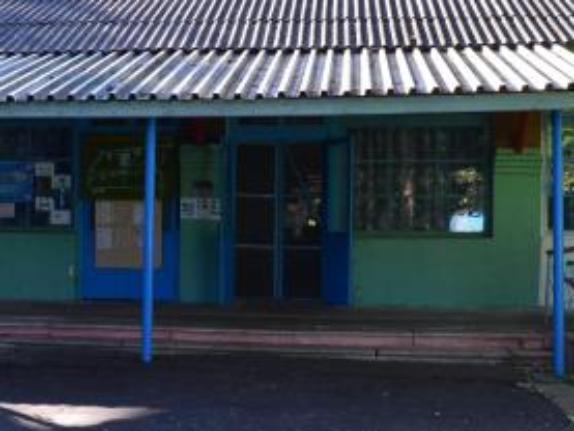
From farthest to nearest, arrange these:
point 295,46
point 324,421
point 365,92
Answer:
point 295,46 > point 365,92 > point 324,421

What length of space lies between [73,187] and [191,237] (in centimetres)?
154

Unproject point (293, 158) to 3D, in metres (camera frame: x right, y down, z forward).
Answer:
(0.07, -0.67, 12.45)

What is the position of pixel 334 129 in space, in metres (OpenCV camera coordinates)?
(0.55, -0.99, 12.25)

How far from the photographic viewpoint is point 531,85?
8800mm

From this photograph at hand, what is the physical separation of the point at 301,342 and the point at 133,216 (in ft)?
10.6

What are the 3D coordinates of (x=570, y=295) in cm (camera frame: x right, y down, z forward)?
(310, 87, 1185)

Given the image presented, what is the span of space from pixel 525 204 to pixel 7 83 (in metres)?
5.78

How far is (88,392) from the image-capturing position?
330 inches

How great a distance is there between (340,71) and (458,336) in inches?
107

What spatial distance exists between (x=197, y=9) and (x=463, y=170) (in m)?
3.99

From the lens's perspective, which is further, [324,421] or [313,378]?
[313,378]

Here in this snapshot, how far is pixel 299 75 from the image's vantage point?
9.95 m

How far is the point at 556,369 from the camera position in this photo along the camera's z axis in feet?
30.7

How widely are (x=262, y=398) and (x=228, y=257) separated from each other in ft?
13.9

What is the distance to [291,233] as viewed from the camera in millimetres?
12447

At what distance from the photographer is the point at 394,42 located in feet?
38.3

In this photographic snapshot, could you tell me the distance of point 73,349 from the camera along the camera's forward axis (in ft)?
33.6

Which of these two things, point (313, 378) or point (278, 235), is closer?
point (313, 378)

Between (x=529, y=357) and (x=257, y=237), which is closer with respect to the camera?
(x=529, y=357)

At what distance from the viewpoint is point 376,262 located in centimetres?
1211

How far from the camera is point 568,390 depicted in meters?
8.81

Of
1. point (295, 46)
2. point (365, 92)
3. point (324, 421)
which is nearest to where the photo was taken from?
point (324, 421)
